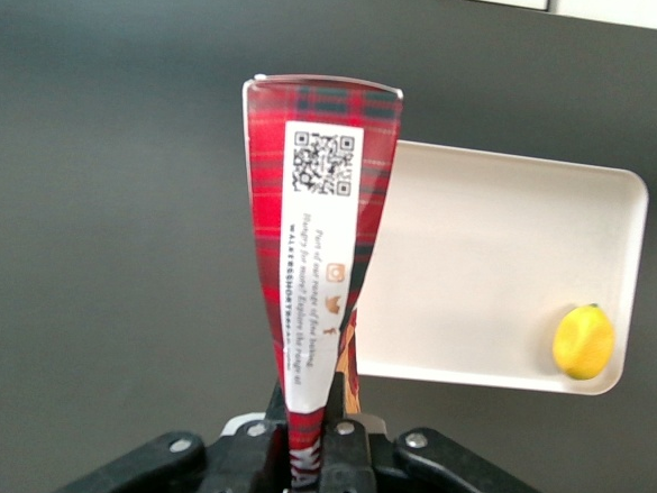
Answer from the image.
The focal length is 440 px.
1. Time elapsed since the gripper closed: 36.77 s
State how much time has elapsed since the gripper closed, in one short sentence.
36.77 s have elapsed since the gripper closed.
2. What distance separates the red cookie box at (319, 233) from the camera? Measure in centimeters.
I'd estimate 10.0 cm.
3. Estimate the true distance between the red cookie box at (319, 233) and point (318, 60). Measure in centimeters.
Around 43.7 cm.
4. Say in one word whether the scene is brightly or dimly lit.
Brightly
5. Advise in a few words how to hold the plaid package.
Gently, without crushing it
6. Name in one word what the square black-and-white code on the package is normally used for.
Scanning
